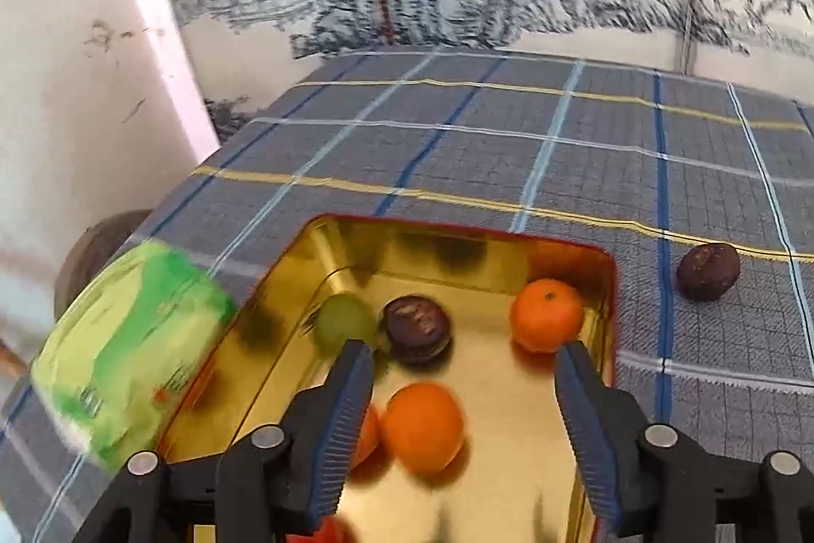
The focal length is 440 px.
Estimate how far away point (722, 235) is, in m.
0.29
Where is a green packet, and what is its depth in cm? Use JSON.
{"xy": [124, 353], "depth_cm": 18.0}
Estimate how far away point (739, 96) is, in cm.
46.7
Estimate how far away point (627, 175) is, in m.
0.35
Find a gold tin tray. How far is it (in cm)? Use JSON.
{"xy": [516, 516], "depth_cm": 16.7}
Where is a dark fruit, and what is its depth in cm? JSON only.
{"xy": [708, 272], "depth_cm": 23.3}
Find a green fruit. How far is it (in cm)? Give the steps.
Position in the image: (344, 318)
Edge pixels: (311, 328), (376, 318)
Size in pixels = √((376 - 311)² + (328 - 318)²) = 66 px
Actual size ≈ 3.4 cm
Distance = focal length · actual size / size in pixels = 440 · 3.4 / 66 = 22.7 cm
